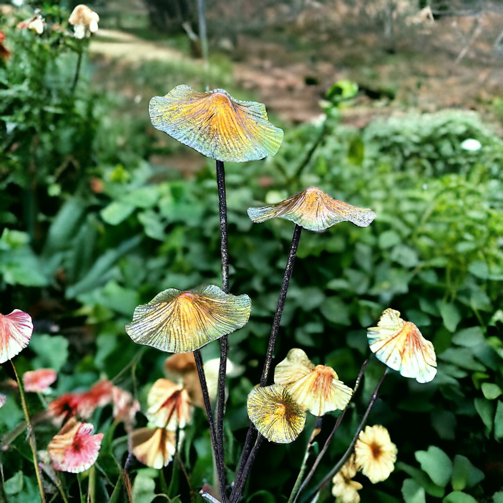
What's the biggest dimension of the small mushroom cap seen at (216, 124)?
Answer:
From one end to the other, the small mushroom cap seen at (216, 124) is roughly 7.2 centimetres.
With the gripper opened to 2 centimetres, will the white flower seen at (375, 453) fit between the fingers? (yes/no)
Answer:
no
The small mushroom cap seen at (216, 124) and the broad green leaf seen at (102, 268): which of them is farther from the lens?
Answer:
Of the small mushroom cap seen at (216, 124) and the broad green leaf seen at (102, 268), the one farther from the camera is the broad green leaf.
